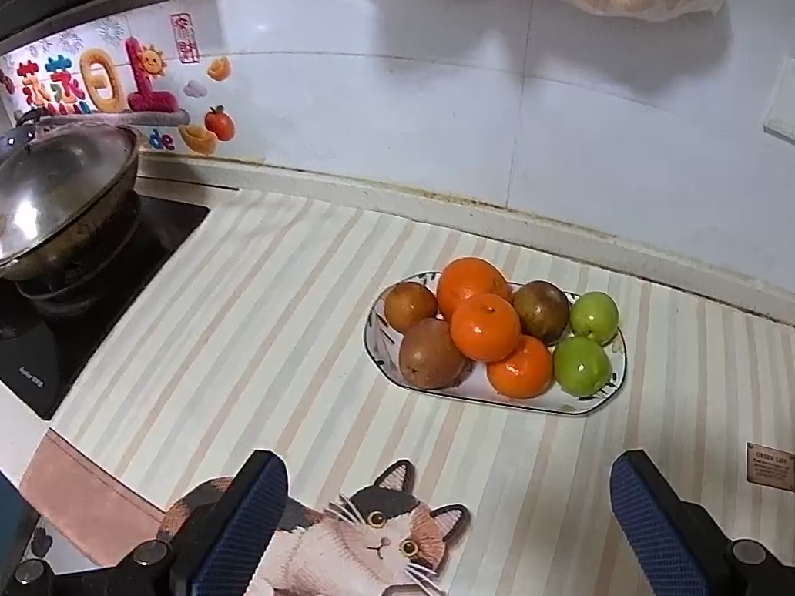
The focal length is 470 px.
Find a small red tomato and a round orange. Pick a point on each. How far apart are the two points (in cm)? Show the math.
Small red tomato: pixel (218, 123), depth ≈ 60.4 cm
Round orange: pixel (483, 321), depth ≈ 40.4 cm
Offset in the image plane ≈ 47.7 cm
Depth offset = 60.4 - 40.4 = 20.0 cm
Distance = √(offset in the image plane² + depth offset²) = √(47.7² + 20.0²) = 51.7 cm
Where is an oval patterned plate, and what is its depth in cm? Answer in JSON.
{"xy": [380, 339], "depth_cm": 48.7}
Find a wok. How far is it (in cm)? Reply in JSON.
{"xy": [68, 210], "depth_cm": 42.0}
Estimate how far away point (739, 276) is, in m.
0.53
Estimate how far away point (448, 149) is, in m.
0.54
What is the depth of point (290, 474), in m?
0.41
